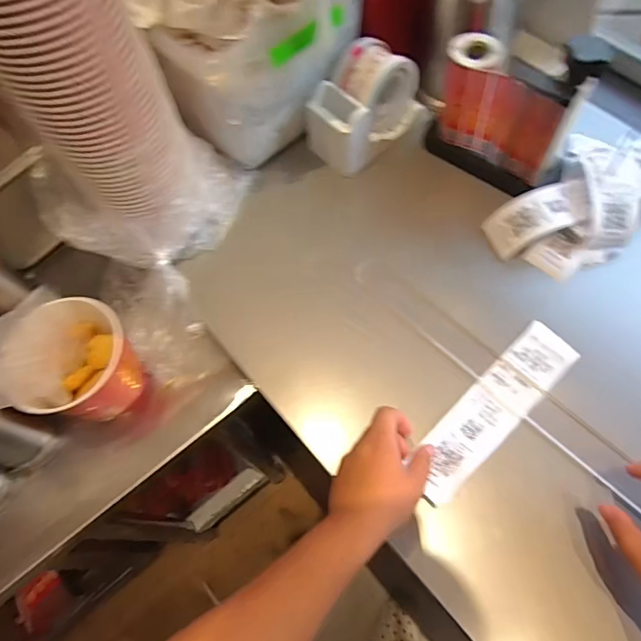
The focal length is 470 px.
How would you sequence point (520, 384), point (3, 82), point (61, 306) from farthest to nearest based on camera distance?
1. point (61, 306)
2. point (520, 384)
3. point (3, 82)

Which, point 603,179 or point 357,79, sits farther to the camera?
point 357,79

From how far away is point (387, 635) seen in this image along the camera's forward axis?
1053 millimetres

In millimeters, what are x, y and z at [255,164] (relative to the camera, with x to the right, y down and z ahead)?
(-86, -207, 634)

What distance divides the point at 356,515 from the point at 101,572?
990 mm

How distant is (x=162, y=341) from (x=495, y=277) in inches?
20.30

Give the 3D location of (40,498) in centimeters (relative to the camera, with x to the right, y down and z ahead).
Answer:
(-33.5, 21.4, 57.6)

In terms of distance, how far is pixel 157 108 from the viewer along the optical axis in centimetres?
49.5

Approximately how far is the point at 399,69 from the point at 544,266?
0.300 m

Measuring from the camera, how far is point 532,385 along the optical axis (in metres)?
0.481

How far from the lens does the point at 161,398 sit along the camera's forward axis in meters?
0.607

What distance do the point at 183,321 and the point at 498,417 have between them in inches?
14.43

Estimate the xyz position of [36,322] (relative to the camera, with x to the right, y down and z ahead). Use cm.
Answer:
(-30.1, 0.2, 51.1)

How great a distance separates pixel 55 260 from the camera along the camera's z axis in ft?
2.394

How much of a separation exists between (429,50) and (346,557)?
610mm

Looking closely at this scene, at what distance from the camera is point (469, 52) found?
533mm

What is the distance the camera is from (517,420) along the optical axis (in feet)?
1.535

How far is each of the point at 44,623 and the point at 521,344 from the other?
42.64 inches

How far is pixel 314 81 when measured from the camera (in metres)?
0.583

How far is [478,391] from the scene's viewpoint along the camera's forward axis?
0.487 m

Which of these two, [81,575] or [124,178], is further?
[81,575]

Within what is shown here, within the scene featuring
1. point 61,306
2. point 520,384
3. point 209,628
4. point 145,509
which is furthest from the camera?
point 145,509

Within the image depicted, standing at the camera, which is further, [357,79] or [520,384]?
[357,79]
